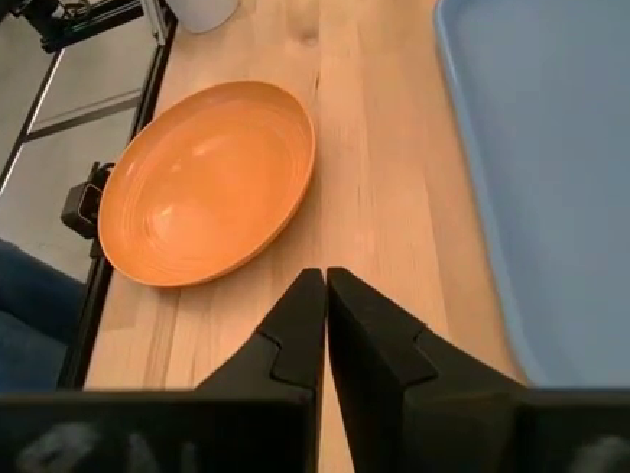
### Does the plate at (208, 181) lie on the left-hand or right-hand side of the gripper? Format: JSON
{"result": "left"}

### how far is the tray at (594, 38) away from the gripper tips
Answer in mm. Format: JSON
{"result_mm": 434}

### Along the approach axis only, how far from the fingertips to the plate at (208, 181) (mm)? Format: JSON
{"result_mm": 391}

